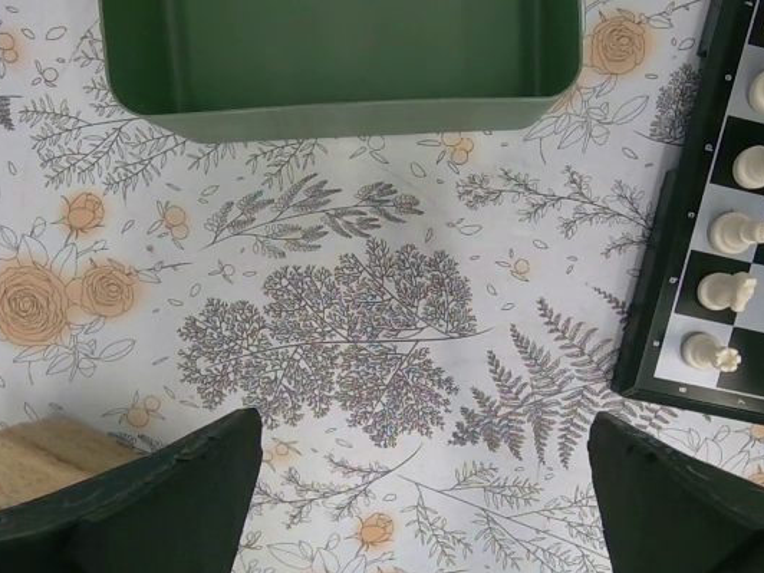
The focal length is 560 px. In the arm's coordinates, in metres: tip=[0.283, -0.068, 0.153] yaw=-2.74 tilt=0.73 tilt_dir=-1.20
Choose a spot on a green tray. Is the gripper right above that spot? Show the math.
Green tray: pixel (214, 71)
Spot straight below the gripper: (416, 350)
Error right in the picture ≈ -0.099 m
Error up in the picture ≈ 0.135 m
Picture right, in the arm's axes = (cos(yaw), sin(yaw)) = (cos(-2.74), sin(-2.74)) = (-0.920, -0.391)
Picture up, in the arm's axes = (-sin(yaw), cos(yaw)) = (0.391, -0.920)
Move = error right × picture right + error up × picture up = -0.099 × (-0.920, -0.391) + 0.135 × (0.391, -0.920) = (0.144, -0.085) m
New position = tip + move = (0.283, -0.068) + (0.144, -0.085) = (0.427, -0.153) m
Distance to move = √(0.144² + (-0.085)²) = 0.167 m
Lined up (within 0.02 m)? 0.167 ≥ 0.02, so no
